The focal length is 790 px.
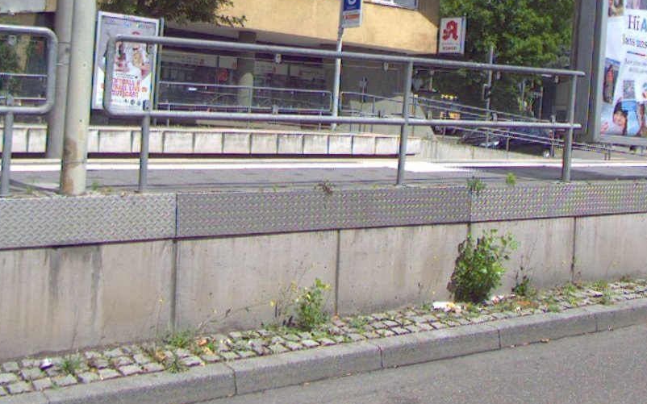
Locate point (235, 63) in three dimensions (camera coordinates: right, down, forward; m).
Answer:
(-3.45, -5.26, 30.79)

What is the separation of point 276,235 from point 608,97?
358cm

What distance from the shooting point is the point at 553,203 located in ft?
21.9

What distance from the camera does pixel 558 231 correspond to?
22.1ft

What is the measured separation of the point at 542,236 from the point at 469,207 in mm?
874

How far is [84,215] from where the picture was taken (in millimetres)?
4353

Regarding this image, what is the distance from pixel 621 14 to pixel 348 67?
1072 inches

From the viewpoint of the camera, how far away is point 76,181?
4.52 m

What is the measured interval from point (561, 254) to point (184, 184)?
3385mm

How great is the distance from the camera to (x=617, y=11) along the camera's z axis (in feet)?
22.8

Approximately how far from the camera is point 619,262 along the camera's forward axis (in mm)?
7207

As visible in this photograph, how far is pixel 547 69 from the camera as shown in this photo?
6577mm

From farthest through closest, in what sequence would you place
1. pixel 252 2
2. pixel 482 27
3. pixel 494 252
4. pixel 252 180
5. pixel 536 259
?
pixel 482 27
pixel 252 2
pixel 536 259
pixel 494 252
pixel 252 180

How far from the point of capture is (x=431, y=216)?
5.87 m

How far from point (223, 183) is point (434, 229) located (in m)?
1.72

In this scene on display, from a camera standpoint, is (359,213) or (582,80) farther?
(582,80)

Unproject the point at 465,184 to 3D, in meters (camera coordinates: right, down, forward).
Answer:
(1.05, -0.14, 6.05)

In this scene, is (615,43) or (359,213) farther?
(615,43)

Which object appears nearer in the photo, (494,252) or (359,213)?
(359,213)

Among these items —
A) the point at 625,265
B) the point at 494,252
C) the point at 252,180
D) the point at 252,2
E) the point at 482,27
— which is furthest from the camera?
the point at 482,27

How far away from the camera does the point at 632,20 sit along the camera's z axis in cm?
717

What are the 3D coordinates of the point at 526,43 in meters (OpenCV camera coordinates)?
(9.97, -7.59, 39.59)

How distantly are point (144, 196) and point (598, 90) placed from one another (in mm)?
4167
